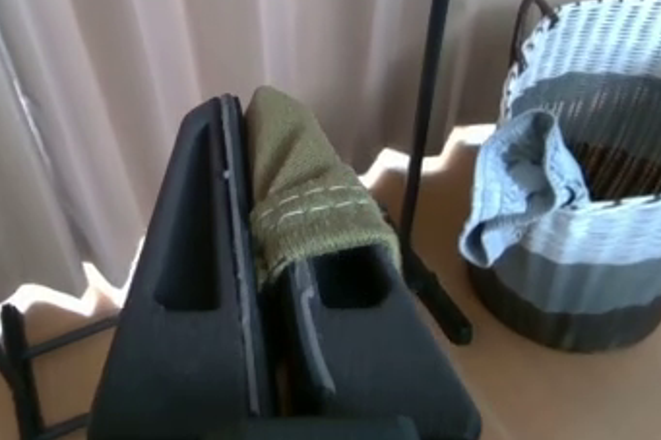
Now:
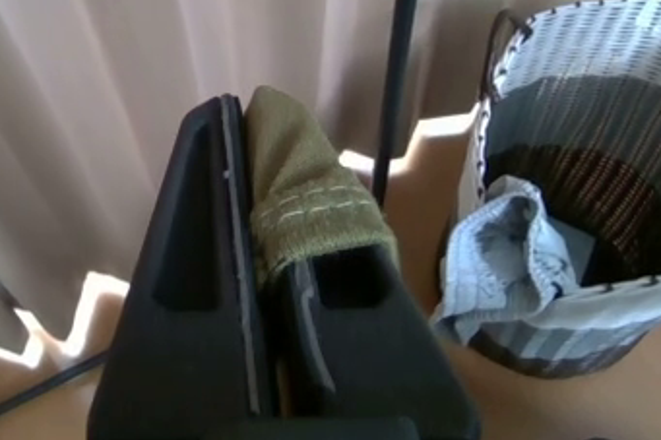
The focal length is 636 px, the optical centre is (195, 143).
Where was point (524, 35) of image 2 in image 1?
[550, 21]
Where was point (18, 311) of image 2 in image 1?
[84, 261]
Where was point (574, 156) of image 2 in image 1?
[601, 154]
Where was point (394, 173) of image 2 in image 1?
[428, 171]
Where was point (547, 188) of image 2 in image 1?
hidden
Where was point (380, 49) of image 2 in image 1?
[418, 43]
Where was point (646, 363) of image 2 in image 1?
out of view
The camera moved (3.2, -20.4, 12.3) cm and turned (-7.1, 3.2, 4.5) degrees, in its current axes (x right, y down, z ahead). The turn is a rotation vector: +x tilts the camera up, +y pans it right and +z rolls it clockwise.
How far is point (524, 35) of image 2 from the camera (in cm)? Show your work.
Same point in image 1: (550, 21)
Lens distortion: small
Corrected for the turn = (550, 21) rotated by (7.1, -3.2, -4.5) degrees = (502, -85)
Parallax in y = -85 - 35 = -120 px
Pixels from centre = -85 - 143 = -228 px
Depth = (focal length * move down - pixels from centre * move ahead) / parallax = (636 * (-20.4) - (-228) * 12.3) / (-120) = (-12974.4 - (-2804.4)) / (-120) = -10170 / (-120) = 84.8 cm
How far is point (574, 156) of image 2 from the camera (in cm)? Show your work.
Same point in image 1: (601, 154)
Lens distortion: small
Corrected for the turn = (601, 154) rotated by (7.1, -3.2, -4.5) degrees = (552, 46)
Parallax in y = 46 - 156 = -110 px
Pixels from centre = 46 - 143 = -97 px
Depth = (focal length * move down - pixels from centre * move ahead) / parallax = (636 * (-20.4) - (-97) * 12.3) / (-110) = (-12974.4 - (-1193.1)) / (-110) = -11781.3 / (-110) = 107.1 cm
